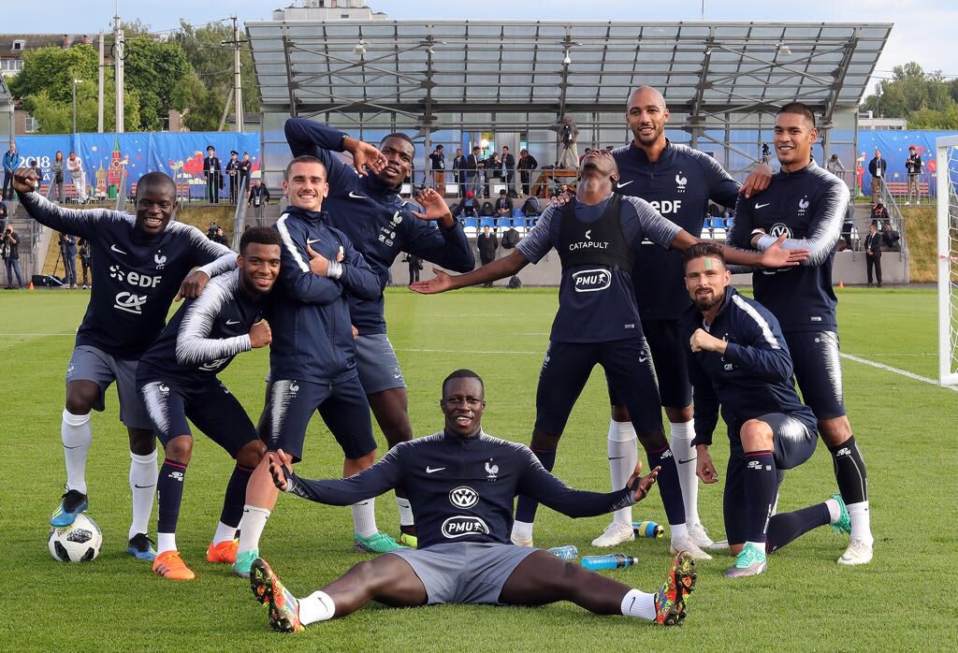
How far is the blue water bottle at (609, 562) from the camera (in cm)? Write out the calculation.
Edges: (581, 564), (638, 560)
True size: about 31.2 cm
Apparent size = sqrt((638 - 581)^2 + (564 - 560)^2) = 57 px
Focal length: about 1200 px
Distance from the camera = focal length * true size / apparent size = 1200 * 31.2 / 57 = 656.8 cm
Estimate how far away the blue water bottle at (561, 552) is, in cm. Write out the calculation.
Edges: (548, 551), (578, 551)
True size: about 17.1 cm
Apparent size = 578 - 548 = 30 px
Distance from the camera = focal length * true size / apparent size = 1200 * 17.1 / 30 = 684.0 cm
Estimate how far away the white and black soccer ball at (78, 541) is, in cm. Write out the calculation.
Edges: (48, 539), (102, 539)
True size: about 30.8 cm
Apparent size = 102 - 48 = 54 px
Distance from the camera = focal length * true size / apparent size = 1200 * 30.8 / 54 = 684.4 cm
